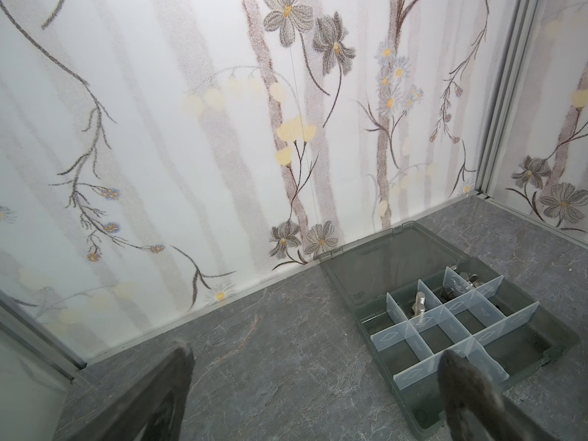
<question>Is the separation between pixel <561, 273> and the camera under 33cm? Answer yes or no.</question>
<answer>No</answer>
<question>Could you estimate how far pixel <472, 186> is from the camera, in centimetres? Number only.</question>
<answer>80.4</answer>
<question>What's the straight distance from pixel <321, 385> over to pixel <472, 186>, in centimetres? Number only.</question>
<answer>78.7</answer>
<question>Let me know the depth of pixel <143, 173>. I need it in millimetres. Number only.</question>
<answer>463</answer>
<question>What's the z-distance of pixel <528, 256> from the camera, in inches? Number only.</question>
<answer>20.9</answer>
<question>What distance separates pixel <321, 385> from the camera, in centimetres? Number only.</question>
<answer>41.8</answer>
